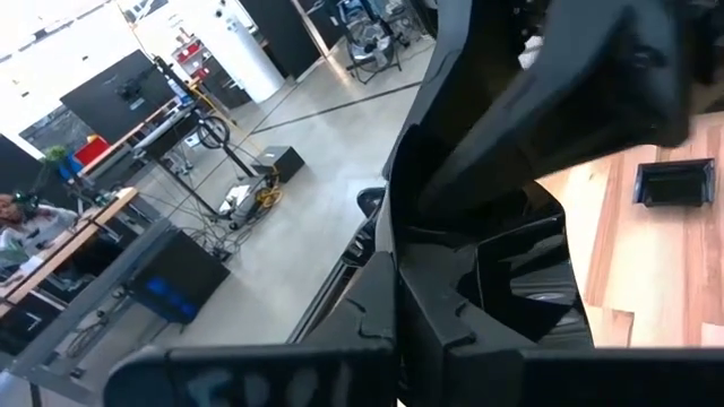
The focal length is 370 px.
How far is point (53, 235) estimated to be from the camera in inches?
100.18

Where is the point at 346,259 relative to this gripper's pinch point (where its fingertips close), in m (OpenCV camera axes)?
(-0.039, 0.062, 0.456)

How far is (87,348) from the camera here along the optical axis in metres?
2.606

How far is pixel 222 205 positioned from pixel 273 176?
54.9 centimetres

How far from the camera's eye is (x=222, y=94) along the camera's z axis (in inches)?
213.69

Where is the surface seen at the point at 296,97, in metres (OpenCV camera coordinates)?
(-0.970, -1.551, 5.204)

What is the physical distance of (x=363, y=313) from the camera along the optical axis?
69 millimetres

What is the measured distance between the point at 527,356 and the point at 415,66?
389.1 centimetres

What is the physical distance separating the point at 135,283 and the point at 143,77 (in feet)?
5.047

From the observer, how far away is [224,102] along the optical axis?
550.5 centimetres

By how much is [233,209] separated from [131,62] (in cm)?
133.3

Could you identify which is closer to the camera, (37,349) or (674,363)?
(674,363)

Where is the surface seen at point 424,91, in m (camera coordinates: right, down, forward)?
(0.022, -0.043, 0.134)

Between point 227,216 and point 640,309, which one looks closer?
point 640,309

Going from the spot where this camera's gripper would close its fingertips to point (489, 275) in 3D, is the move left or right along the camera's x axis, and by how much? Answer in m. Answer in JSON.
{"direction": "right", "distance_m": 0.037}

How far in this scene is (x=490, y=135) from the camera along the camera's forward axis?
10.8 centimetres

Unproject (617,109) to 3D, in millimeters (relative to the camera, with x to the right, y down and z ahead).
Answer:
(76, -29, 109)

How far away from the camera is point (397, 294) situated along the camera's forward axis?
0.274 feet

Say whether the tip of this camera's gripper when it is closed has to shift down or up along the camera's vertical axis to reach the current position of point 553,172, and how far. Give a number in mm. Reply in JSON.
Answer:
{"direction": "up", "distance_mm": 30}

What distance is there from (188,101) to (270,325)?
1.952 metres

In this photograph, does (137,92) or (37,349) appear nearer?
(37,349)

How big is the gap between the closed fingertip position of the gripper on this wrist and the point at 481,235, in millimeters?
47

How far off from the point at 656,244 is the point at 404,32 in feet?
14.304

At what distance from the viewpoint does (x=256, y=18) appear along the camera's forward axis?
16.615 feet

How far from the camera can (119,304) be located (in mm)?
2786

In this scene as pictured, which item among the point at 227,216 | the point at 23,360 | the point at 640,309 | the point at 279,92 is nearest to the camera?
the point at 640,309

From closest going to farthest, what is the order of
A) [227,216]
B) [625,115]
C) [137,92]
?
1. [625,115]
2. [137,92]
3. [227,216]
